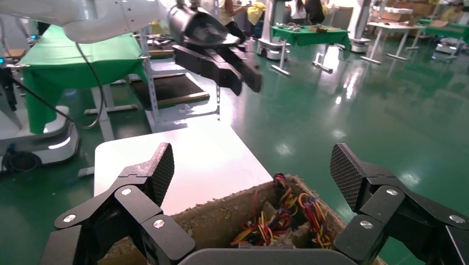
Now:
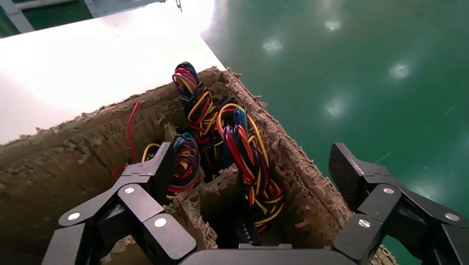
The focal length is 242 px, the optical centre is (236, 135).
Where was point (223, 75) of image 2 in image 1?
[293, 179]
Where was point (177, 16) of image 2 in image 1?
[231, 132]
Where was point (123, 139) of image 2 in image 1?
[245, 208]
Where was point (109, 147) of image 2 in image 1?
[238, 212]
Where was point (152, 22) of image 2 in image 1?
[214, 135]
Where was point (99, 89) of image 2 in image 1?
[180, 180]
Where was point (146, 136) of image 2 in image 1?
[254, 208]
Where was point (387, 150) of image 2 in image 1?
[404, 252]
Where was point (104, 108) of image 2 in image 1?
[241, 191]
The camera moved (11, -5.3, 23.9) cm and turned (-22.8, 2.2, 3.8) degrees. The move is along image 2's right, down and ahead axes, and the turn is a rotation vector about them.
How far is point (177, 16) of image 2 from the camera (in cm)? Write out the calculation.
In image 1: (231, 132)
Lens distortion: small
Corrected for the turn = (231, 132) rotated by (22.8, -2.2, -3.8) degrees = (217, 30)
Shift in x = 217 - 177 = 40 px
Pixels from centre = 217 - 236 = -19 px
Depth = (focal length * move right - pixels from centre * move ahead) / shift = (242 * 11 - (-19) * 23.9) / 40 = (2662 - (-454.1)) / 40 = 3116.1 / 40 = 77.9 cm
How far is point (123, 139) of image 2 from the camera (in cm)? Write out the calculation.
In image 1: (245, 208)
Lens distortion: small
Corrected for the turn = (245, 208) rotated by (22.8, -2.2, -3.8) degrees = (237, 109)
Shift in x = 237 - 123 = 114 px
Pixels from centre = 237 - 236 = 1 px
Depth = (focal length * move right - pixels from centre * move ahead) / shift = (242 * 11 - 1 * 23.9) / 114 = (2662 - 23.9) / 114 = 2638.1 / 114 = 23.1 cm
